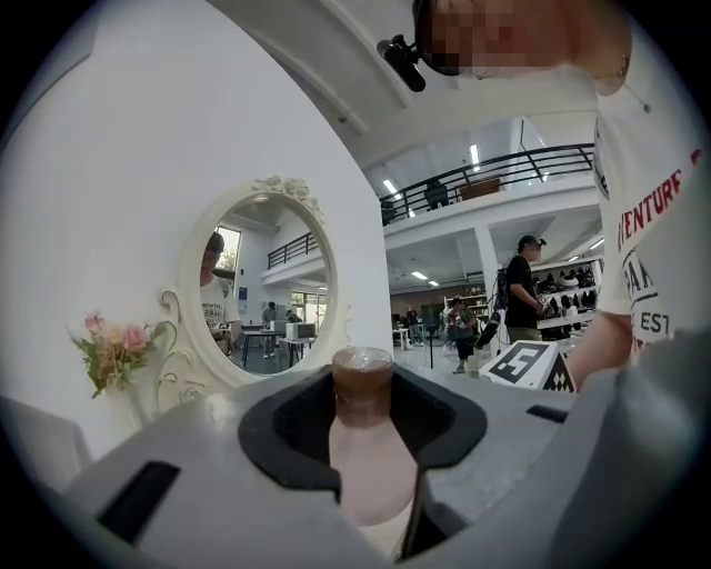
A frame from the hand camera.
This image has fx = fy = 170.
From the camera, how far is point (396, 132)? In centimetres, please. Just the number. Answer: 311
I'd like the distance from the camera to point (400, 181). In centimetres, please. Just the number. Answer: 442
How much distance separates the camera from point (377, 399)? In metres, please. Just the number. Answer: 0.09
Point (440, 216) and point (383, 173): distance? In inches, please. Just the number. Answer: 101
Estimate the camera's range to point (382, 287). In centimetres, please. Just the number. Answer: 111
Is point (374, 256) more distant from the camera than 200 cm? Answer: no
